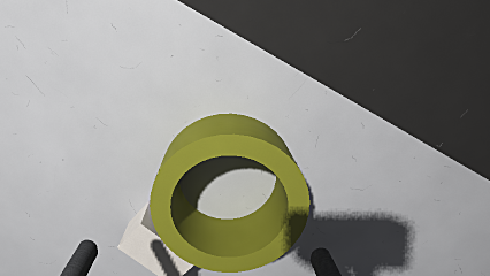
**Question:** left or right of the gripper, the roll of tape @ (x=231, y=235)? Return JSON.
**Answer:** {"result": "right"}

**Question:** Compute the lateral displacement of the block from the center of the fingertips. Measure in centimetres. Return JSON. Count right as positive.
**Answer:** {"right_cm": -4.0}

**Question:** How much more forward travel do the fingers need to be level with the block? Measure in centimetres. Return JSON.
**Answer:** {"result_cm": 6.9}

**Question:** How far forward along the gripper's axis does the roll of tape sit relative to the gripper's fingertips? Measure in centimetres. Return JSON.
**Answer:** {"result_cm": 8.0}

